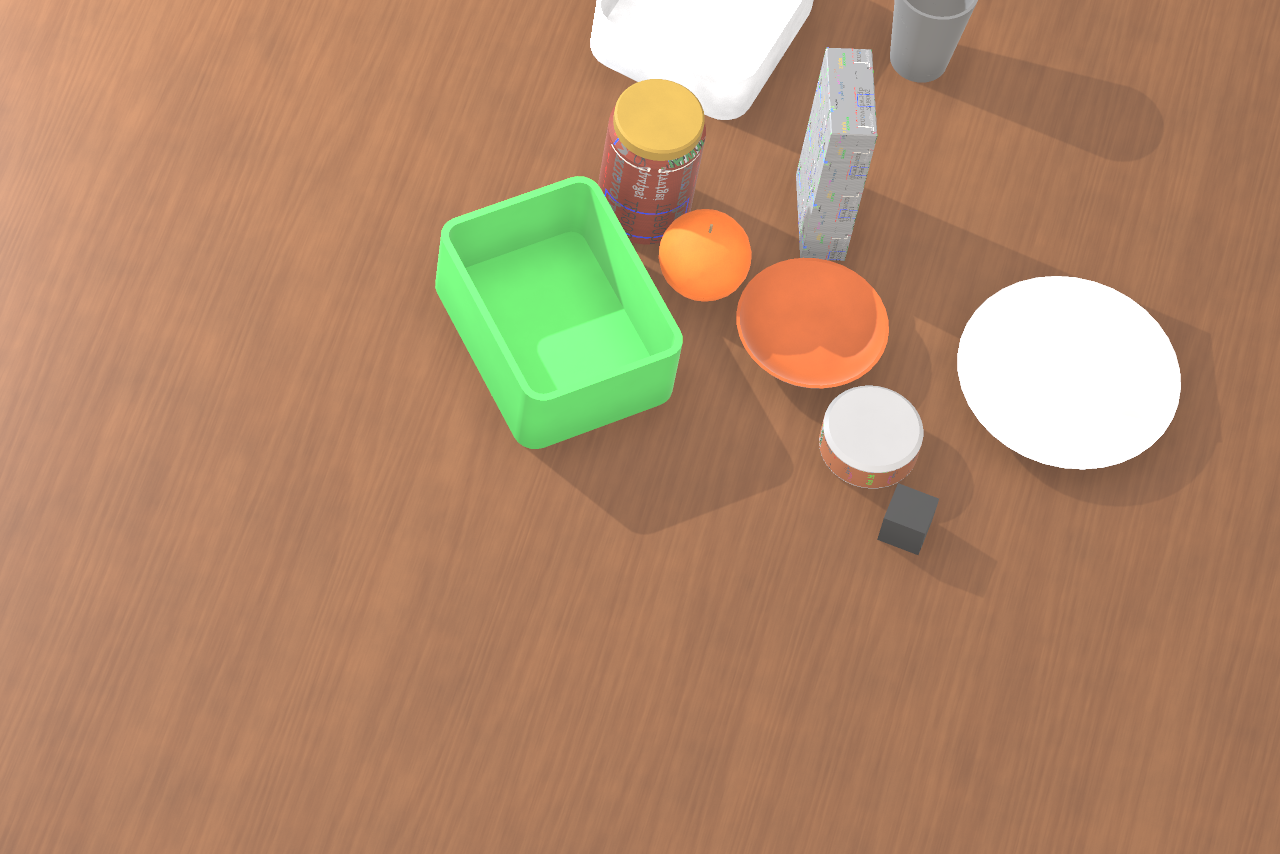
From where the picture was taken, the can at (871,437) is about 3.71 metres away.
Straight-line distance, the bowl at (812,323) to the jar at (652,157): 0.21 metres.
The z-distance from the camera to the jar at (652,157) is 3.72 metres.
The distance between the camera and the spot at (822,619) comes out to 3.66 metres.
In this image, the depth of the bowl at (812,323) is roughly 3.80 metres.
